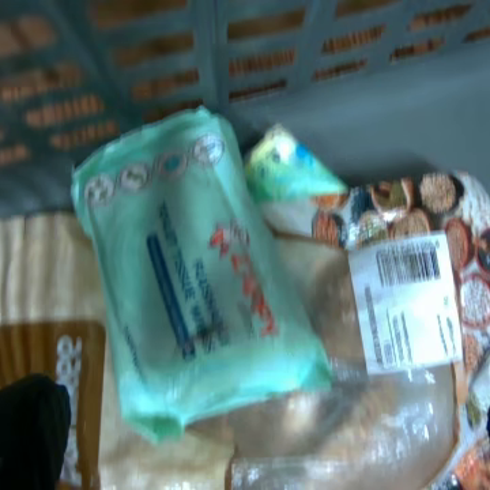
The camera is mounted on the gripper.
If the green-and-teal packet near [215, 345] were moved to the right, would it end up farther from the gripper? No.
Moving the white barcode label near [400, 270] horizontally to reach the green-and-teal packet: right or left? Left.
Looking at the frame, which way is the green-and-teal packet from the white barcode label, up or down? Down.
